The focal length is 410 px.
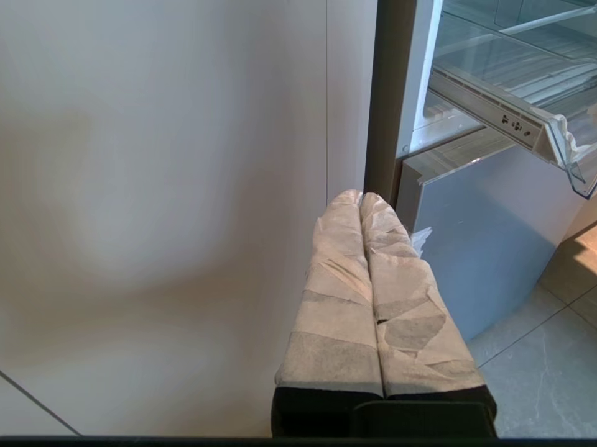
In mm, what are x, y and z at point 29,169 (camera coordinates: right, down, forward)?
(-233, -47, 366)

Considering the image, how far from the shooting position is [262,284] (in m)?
0.642

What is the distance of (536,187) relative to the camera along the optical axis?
29.50 inches

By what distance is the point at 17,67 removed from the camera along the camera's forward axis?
0.318 m

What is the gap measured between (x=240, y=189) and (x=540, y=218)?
71.3 cm

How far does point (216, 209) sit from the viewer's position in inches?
19.77

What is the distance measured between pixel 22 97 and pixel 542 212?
0.909 metres

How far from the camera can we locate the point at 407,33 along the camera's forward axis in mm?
469

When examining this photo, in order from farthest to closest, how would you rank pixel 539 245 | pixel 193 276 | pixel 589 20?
pixel 539 245
pixel 589 20
pixel 193 276

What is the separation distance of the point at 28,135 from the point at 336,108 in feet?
1.043

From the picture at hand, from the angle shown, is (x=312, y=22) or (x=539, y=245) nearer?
(x=312, y=22)

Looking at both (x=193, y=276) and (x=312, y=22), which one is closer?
(x=312, y=22)

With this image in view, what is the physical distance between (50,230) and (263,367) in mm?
519

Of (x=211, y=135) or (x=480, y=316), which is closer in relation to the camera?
(x=211, y=135)

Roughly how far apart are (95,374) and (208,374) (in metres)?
0.202

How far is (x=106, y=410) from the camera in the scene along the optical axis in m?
0.632

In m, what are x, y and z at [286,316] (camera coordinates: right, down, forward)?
(-0.020, 0.169, 0.737)

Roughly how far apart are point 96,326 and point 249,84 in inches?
13.81

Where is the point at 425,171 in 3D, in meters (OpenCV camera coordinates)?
(0.182, -0.074, 0.568)

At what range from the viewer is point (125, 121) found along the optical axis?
382 millimetres

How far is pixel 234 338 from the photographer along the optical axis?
693 mm

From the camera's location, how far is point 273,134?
18.76 inches

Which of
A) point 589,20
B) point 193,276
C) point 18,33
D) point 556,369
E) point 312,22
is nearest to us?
point 18,33
